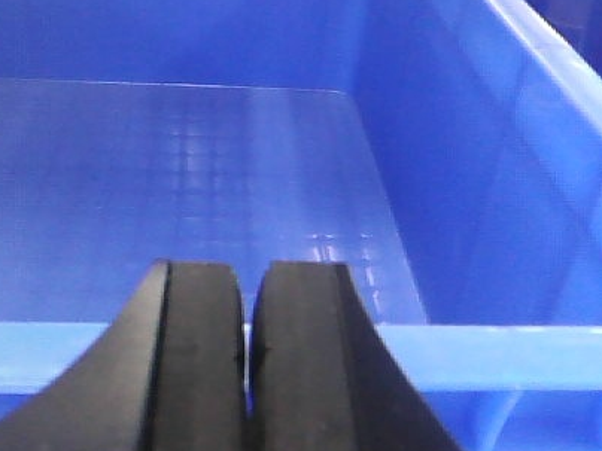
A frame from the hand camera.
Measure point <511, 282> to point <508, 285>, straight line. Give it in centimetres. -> 0.3 cm.
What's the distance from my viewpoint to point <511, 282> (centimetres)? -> 28.3 cm.
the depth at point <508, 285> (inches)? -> 11.2 in.
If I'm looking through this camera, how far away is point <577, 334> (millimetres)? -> 156 mm.
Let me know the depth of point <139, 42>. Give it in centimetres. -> 52.0 cm.
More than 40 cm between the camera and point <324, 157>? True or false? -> True.
